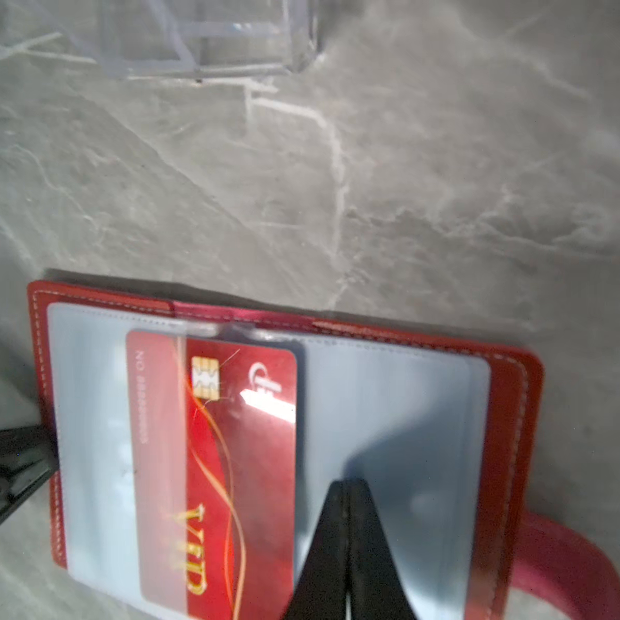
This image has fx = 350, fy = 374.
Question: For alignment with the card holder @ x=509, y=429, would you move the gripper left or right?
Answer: Right.

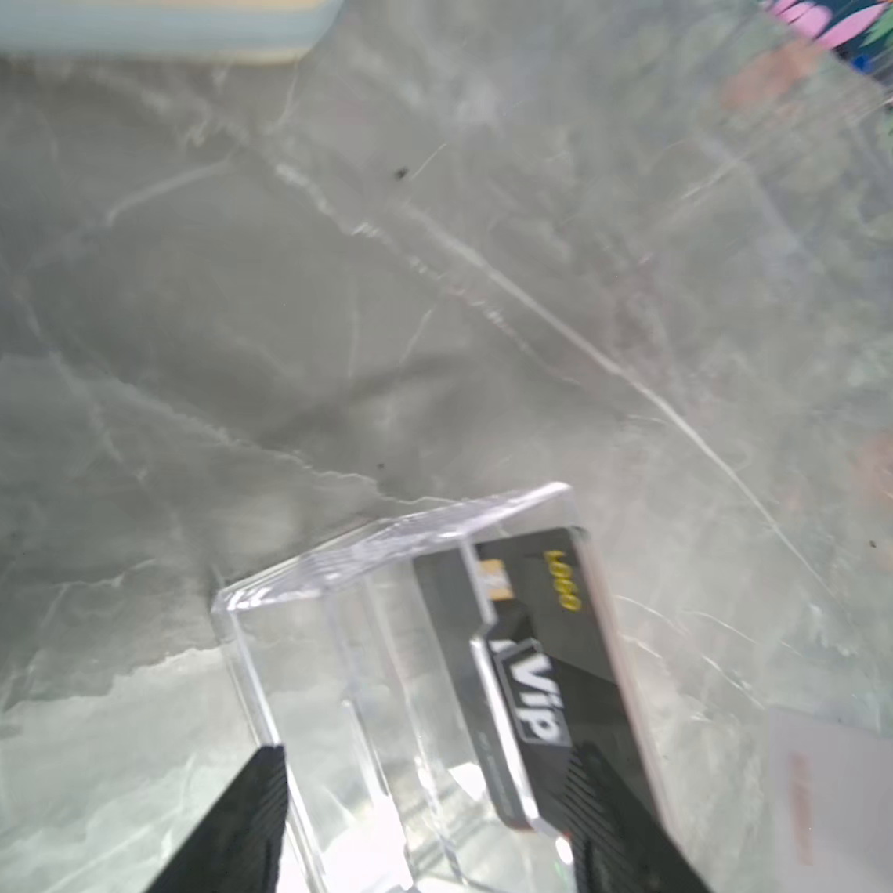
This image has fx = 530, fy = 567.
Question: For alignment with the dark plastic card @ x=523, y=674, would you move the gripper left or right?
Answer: Right.

